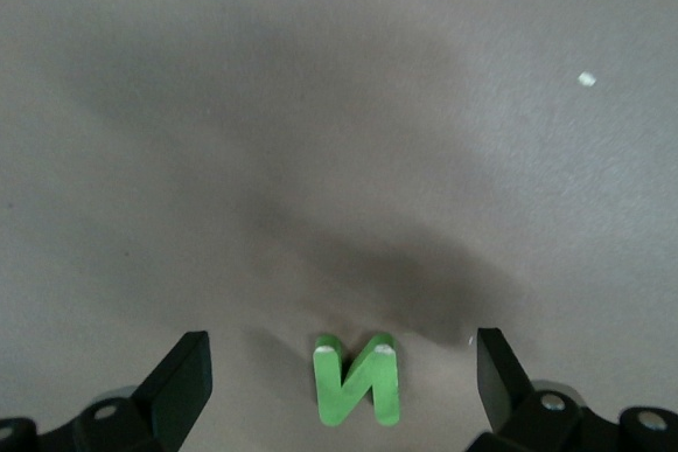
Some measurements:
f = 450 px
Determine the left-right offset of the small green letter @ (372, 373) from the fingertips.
Right: 0.4in
